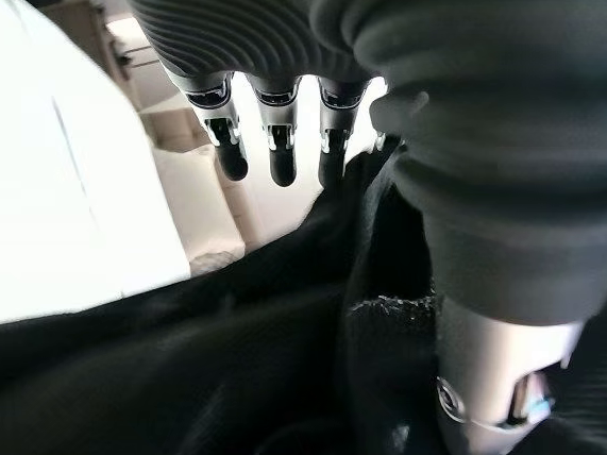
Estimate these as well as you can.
Depth check: is pixel (17,65) in front of pixel (591,11) from the camera's point of view?
Answer:
Nope.
Tell me the distance from the viewpoint to pixel (513,397). Report lengths in mm. A rough figure will do. Digits only.
Answer:
68
how far away is pixel (365,36) from the camera in this shot
Report lengths in mm. A rough figure will do. Digits only.
Answer:
59
What's the spatial distance between pixel (513,397) and pixel (17,65)? Report lengths in mm. A rough figure will do. Digits only.
Answer:
971
If you measured straight from pixel (489,314) to pixel (591,11) with a ruler, what would you get? Report lengths in mm. A rough figure will do. Digits only.
Answer:
48
Looking at this photo, what's the depth of pixel (504,94)? Report lengths in mm. A rough figure will do. Digits only.
Answer:
47
Would you say pixel (489,314) or pixel (6,264) is farther from the camera?
Answer:
pixel (6,264)
